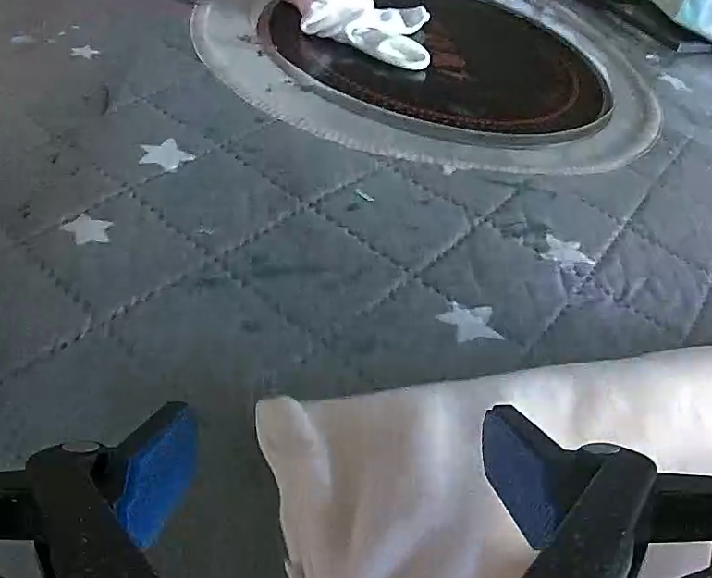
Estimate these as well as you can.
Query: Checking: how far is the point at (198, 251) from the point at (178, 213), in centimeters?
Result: Roughly 2.3 centimeters
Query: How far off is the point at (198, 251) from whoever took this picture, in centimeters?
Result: Roughly 25.5 centimeters
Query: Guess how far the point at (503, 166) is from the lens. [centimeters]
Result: Roughly 33.3 centimeters
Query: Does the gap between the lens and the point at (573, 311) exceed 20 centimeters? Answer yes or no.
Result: Yes
